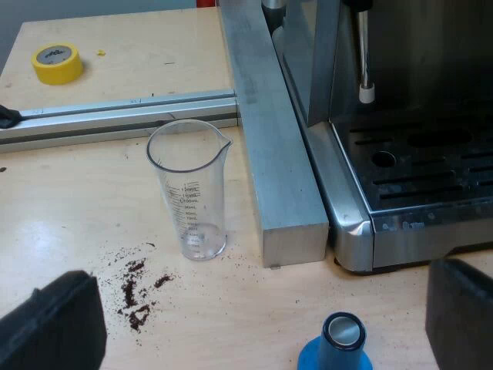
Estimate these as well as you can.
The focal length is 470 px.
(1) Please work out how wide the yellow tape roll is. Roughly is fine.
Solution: 6 centimetres
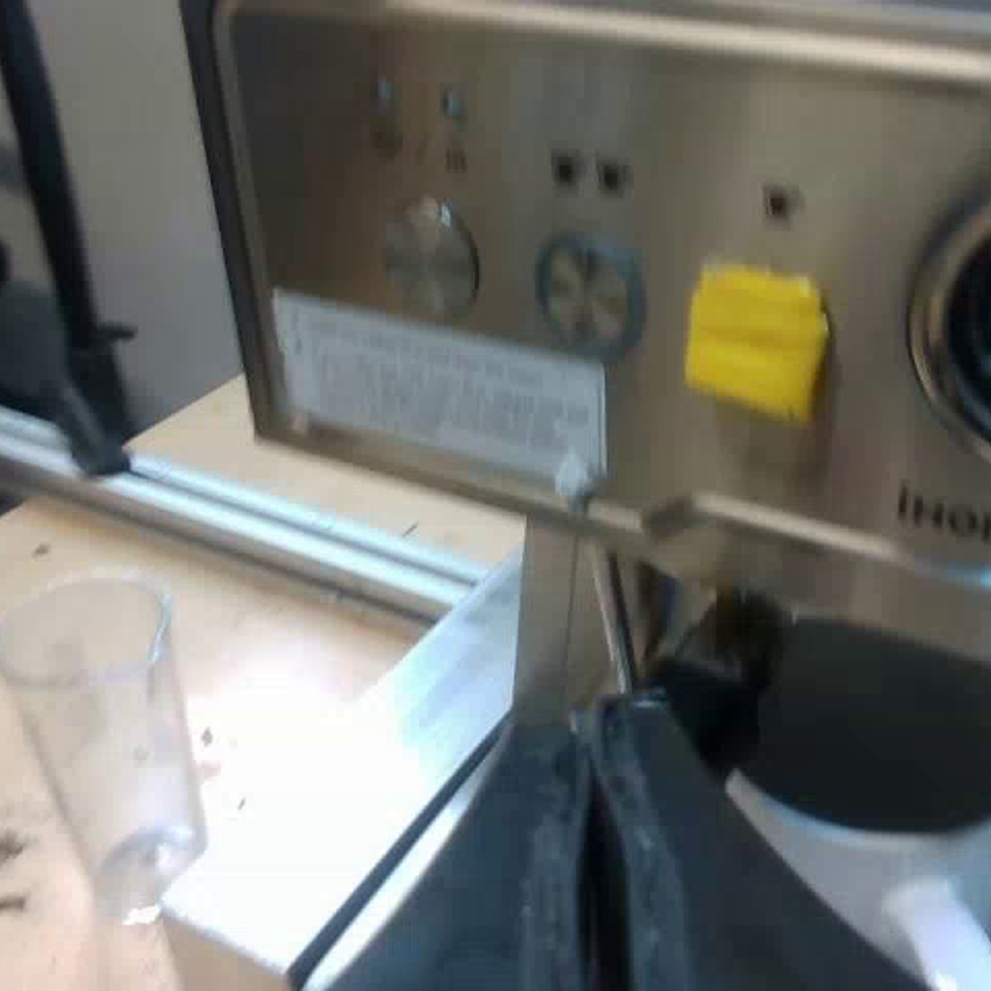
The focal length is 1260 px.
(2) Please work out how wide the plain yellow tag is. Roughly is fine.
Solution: 2 centimetres
